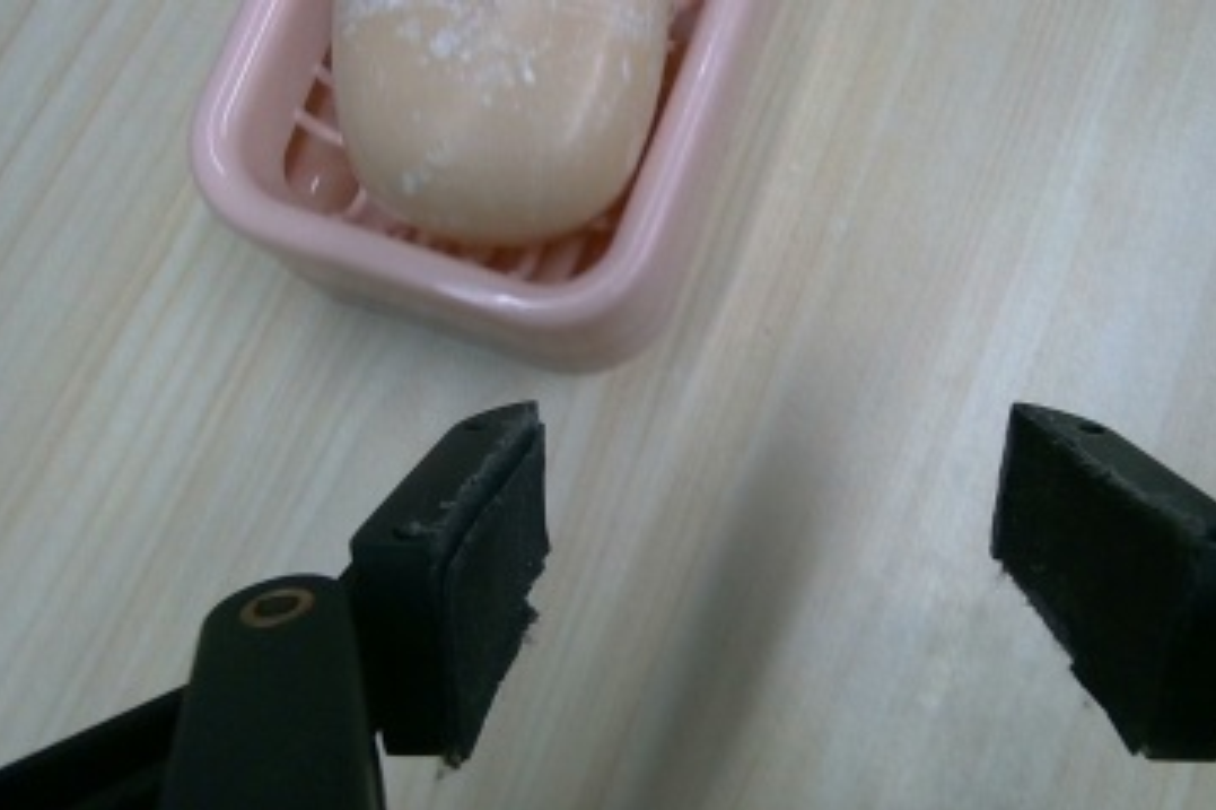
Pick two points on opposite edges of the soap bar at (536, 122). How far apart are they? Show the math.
Actual size ~ 5.1 cm
Edges: (340, 122), (652, 122)
Apparent size = 652 - 340 = 312 px
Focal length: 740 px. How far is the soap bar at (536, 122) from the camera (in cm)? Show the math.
Distance = focal length * actual size / apparent size = 740 * 5.1 / 312 = 12.1 cm
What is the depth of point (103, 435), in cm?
15.1
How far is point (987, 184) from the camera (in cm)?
16.3
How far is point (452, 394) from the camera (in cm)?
15.3
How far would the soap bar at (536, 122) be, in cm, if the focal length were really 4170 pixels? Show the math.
Distance = focal length * actual size / apparent size = 4170 * 5.1 / 312 = 68.2 cm
